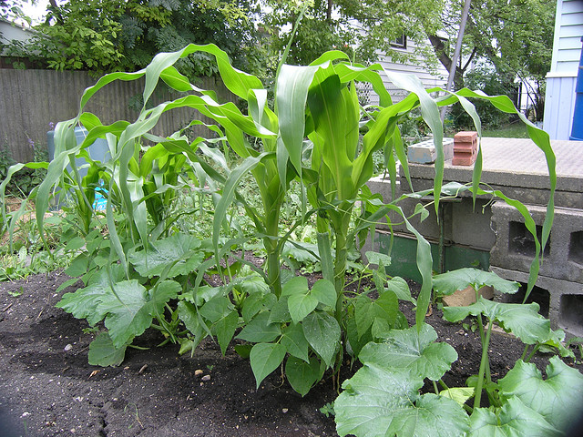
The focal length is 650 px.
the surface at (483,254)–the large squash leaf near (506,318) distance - 0.75 m
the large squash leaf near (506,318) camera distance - 1.71 m
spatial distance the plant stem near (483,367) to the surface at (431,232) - 0.91 m
